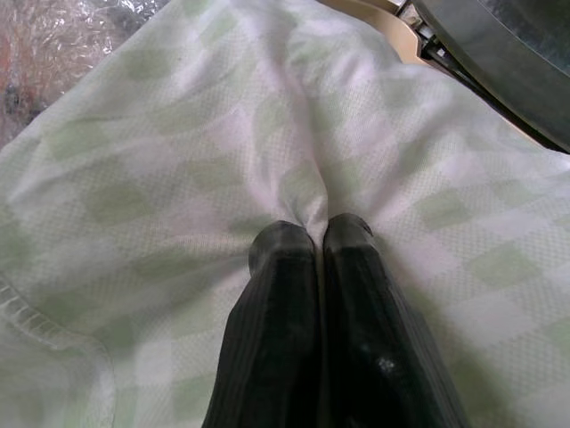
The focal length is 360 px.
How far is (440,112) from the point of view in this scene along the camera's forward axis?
0.377ft

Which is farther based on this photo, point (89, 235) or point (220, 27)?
point (220, 27)

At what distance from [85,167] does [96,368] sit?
53mm

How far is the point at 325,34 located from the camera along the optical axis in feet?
0.404

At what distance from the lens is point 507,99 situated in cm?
36.9

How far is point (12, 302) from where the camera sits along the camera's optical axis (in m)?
0.089

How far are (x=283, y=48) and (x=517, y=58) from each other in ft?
1.132

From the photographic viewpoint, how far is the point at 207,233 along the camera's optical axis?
9.7cm

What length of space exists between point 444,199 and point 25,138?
0.377ft

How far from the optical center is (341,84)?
11.5cm

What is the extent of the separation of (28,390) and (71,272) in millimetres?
38

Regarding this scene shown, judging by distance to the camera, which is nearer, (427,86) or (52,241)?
(52,241)

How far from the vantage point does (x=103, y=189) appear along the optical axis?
0.092 metres

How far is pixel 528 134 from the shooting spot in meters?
0.367

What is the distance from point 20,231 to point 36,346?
0.030 meters

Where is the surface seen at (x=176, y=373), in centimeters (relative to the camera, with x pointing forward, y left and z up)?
(9.0, 2.8, -4.1)

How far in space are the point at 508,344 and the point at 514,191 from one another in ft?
0.152

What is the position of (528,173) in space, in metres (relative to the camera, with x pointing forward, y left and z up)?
(0.108, -0.073, 0.011)

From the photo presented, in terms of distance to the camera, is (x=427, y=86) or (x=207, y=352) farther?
(x=427, y=86)

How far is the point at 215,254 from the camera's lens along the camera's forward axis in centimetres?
9.6

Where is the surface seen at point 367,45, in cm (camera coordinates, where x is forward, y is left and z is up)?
(12.3, -2.8, 5.6)
